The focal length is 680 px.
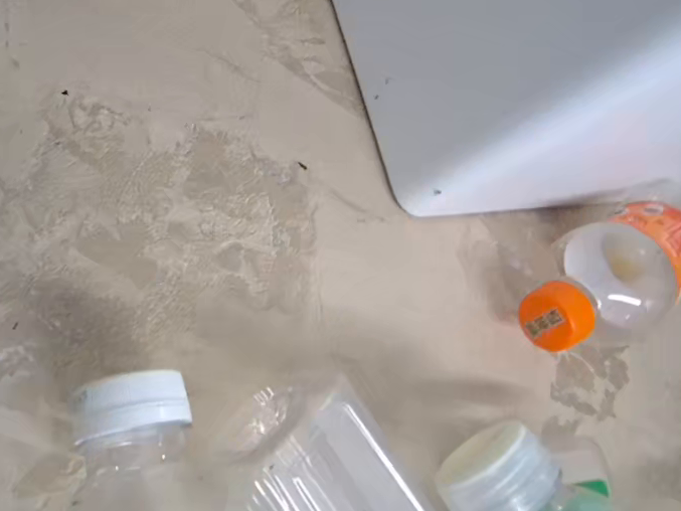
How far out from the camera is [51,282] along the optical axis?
10.09 inches

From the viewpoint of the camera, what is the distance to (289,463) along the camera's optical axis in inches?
8.94

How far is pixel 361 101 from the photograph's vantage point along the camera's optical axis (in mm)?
396

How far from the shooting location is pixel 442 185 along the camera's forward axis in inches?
14.01

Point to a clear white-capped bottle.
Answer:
[141,485]

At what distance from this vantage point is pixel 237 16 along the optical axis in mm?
363

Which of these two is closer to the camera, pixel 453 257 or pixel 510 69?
pixel 510 69

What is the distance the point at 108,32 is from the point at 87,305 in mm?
131

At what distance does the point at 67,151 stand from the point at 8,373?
9.5 cm

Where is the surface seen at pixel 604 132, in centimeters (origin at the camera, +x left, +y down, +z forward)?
(-10.7, -5.0, 31.5)

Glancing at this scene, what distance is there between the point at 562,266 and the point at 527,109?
0.477 ft

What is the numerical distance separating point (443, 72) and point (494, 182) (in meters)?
0.056

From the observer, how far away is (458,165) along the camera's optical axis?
34.6 centimetres

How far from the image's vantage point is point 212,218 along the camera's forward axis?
1.021 ft

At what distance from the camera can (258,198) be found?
1.081ft

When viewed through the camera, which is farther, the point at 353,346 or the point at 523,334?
the point at 523,334

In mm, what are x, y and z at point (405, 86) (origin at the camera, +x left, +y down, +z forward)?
(-31, -84, 367)

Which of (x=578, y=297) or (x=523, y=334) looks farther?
(x=523, y=334)
